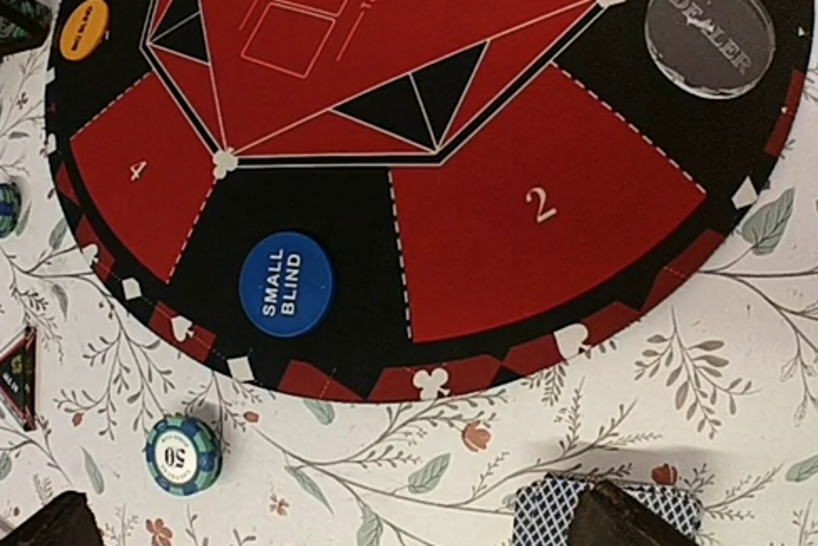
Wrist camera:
Query: Going sideways, which direction moves the gripper toward the blue round button: right or left?
Result: left
Query: Quick check: does the triangle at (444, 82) need to move right to match the stationary gripper's horizontal position? True or false?
Result: False.
Query: In the image, should the blue round button move up or down to reach the triangle?
Result: up
